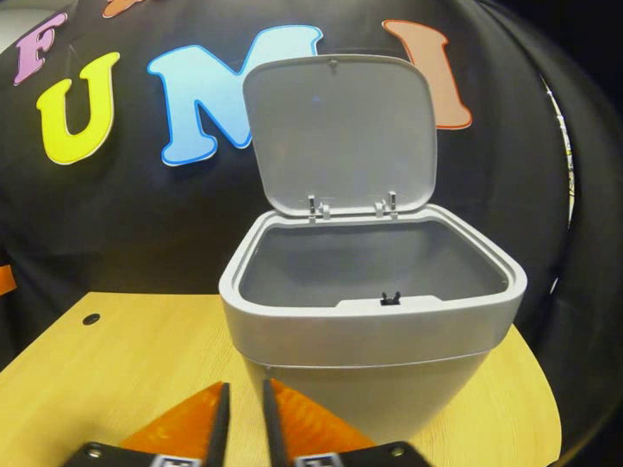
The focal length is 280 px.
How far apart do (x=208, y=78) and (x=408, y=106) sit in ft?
1.225

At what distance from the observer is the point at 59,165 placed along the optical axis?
1.485 ft

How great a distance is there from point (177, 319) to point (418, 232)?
0.514 metres

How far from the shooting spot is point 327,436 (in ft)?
0.252

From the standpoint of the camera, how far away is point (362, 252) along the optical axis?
1.071 ft

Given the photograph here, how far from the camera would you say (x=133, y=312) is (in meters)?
0.541

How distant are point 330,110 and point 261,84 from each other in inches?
2.87

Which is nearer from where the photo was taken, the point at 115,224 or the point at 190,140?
the point at 190,140

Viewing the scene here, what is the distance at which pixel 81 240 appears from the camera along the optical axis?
541 mm

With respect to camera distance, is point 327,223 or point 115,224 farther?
point 115,224

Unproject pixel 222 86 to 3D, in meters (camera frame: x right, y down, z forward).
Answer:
(-0.139, -0.312, 0.421)

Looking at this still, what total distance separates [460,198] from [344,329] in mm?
516

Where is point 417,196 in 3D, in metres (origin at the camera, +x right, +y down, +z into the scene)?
(0.121, -0.049, 0.293)

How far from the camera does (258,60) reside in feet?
1.330

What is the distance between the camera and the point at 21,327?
51.2 centimetres

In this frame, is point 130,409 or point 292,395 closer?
point 292,395

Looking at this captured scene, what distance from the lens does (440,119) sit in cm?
46.1
